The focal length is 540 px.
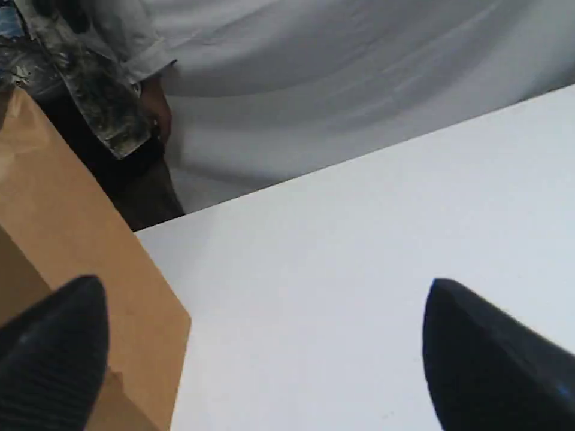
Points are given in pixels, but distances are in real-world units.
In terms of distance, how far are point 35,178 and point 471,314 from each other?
0.338 meters

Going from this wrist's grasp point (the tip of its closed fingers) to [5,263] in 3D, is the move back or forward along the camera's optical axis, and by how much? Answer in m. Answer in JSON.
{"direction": "forward", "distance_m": 0.200}

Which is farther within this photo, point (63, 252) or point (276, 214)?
point (276, 214)

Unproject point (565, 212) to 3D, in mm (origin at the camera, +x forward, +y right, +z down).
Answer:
(466, 230, -3)

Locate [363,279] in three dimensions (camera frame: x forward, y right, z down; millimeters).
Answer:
(498, 68, 58)

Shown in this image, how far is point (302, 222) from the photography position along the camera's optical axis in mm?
635

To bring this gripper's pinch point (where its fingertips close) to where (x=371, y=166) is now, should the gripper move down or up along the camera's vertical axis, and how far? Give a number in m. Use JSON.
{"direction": "up", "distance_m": 0.085}

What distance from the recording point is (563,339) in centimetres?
36.1

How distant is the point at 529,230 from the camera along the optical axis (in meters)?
0.464

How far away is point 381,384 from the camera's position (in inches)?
15.33

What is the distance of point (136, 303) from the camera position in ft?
1.458

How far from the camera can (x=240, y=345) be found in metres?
0.489

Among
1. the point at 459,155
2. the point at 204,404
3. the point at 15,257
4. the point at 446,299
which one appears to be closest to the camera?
the point at 446,299

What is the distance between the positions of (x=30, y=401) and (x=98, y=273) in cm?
33.0

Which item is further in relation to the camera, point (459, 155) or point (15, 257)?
point (459, 155)

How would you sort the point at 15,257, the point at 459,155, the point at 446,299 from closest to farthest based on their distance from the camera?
the point at 446,299, the point at 15,257, the point at 459,155

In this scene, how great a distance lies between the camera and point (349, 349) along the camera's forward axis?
0.430 metres

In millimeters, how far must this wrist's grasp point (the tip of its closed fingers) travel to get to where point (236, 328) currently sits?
401

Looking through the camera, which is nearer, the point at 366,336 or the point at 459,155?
the point at 366,336

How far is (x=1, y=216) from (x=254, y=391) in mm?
230

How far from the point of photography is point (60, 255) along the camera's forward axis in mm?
360

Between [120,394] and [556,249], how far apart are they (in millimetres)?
340

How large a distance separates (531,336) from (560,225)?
40.2 cm

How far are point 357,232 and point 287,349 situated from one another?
16.1 centimetres

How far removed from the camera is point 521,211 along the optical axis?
48.9 centimetres

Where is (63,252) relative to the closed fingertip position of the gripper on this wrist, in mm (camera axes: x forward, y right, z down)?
(243, -146, 2)

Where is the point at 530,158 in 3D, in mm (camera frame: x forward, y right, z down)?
(555, 243, -58)
